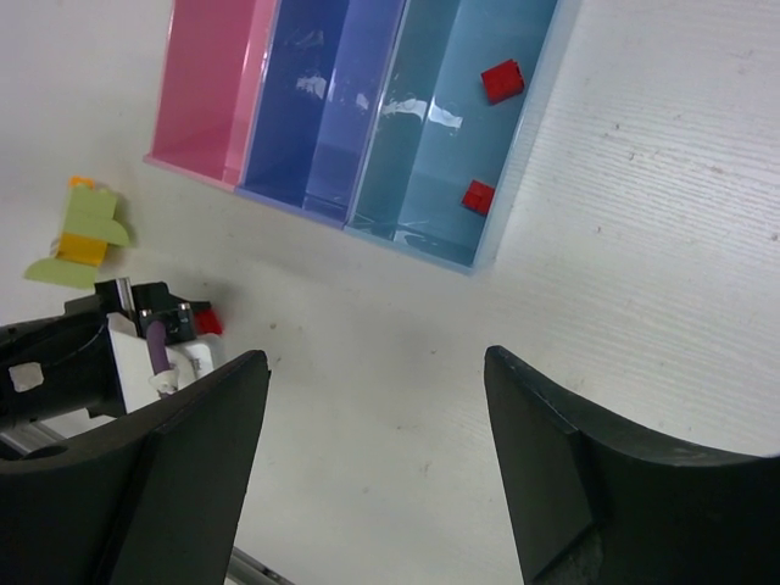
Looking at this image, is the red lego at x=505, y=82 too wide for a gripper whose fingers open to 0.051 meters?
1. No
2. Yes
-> 1. No
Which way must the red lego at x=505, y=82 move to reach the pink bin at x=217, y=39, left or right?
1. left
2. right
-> 1. left
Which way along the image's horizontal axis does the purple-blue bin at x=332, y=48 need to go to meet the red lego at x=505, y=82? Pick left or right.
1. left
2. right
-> 2. right
